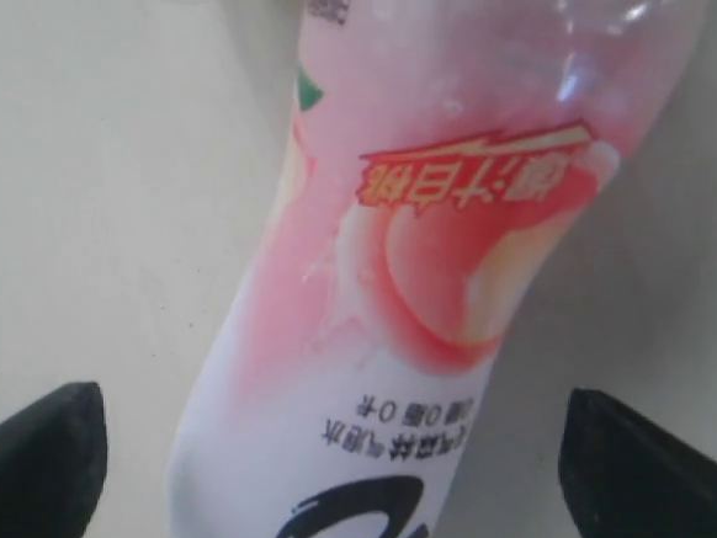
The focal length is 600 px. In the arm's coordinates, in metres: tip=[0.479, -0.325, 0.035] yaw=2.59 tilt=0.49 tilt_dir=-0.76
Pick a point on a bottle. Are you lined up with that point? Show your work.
Bottle: pixel (462, 126)
Spot straight below the gripper: (344, 429)
Gap right in the picture ~ 0.023 m
Gap up in the picture ~ 0.059 m
Picture right, in the arm's axes = (cos(yaw), sin(yaw)) = (cos(2.59), sin(2.59)) = (-0.852, 0.524)
Picture up, in the arm's axes = (-sin(yaw), cos(yaw)) = (-0.524, -0.852)
Move = gap right * picture right + gap up * picture up = 0.023 * (-0.852, 0.524) + 0.059 * (-0.524, -0.852) = (-0.051, -0.038) m
New position = tip + move = (0.479, -0.325) + (-0.051, -0.038) = (0.428, -0.363) m
Distance to move = sqrt((-0.051)**2 + (-0.038)**2) = 0.064 m
Lined up (within 0.02 m)? 0.064 >= 0.02, so no
